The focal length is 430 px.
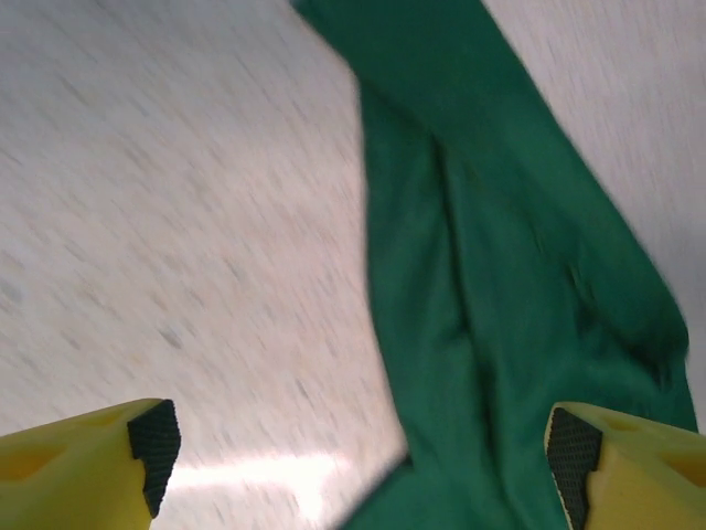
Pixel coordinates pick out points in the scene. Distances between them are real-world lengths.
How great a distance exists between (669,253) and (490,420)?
0.23 metres

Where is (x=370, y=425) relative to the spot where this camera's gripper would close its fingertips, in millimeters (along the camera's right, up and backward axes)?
(9, -59, -156)

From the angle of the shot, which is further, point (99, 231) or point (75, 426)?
point (99, 231)

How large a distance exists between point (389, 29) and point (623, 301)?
0.27m

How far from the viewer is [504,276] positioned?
28.0 centimetres

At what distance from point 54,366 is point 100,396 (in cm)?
2.3

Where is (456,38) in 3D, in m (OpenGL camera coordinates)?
(0.060, 0.131, -0.248)

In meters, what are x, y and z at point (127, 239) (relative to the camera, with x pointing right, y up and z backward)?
(-0.098, 0.011, -0.186)

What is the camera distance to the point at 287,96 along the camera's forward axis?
0.21 metres

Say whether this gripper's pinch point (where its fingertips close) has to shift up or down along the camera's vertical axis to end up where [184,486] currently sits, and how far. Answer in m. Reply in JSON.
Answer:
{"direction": "down", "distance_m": 0.073}

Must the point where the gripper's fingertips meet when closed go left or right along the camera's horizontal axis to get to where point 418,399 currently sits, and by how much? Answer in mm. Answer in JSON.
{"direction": "right", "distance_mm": 38}

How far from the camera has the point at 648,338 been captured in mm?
340

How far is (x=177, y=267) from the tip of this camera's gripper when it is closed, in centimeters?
13.5

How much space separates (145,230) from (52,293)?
4.4 cm

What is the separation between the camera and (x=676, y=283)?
0.38 m

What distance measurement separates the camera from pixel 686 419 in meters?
0.36

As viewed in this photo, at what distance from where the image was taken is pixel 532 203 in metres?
0.28

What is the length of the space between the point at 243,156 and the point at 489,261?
16.3 centimetres

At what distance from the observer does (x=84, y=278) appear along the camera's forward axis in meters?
0.18

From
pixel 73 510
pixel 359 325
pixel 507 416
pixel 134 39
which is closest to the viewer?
pixel 73 510

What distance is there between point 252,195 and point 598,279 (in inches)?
10.39

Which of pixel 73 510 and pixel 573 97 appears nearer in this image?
pixel 73 510

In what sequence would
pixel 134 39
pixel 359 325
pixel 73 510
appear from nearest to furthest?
pixel 73 510 → pixel 134 39 → pixel 359 325

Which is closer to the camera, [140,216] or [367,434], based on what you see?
[140,216]

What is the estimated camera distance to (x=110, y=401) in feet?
0.62

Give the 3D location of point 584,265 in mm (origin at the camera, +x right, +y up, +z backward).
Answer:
(170, -1, -313)

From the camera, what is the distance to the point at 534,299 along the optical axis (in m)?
0.29
